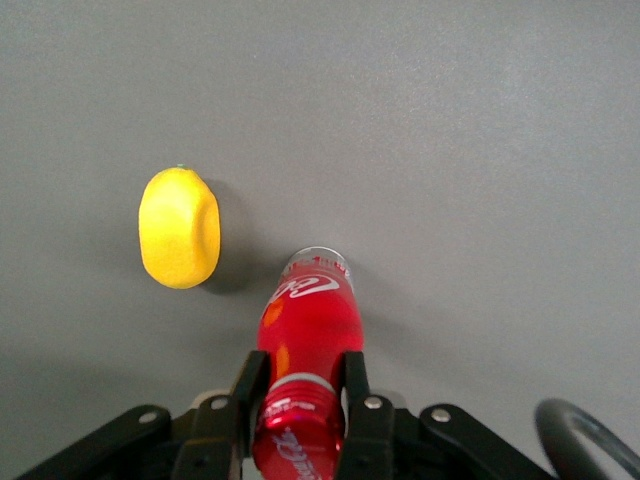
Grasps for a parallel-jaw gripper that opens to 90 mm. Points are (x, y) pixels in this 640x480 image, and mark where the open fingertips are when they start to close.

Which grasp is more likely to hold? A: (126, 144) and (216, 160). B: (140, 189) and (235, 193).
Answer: B

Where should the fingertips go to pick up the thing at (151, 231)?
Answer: [[173, 156], [178, 292]]

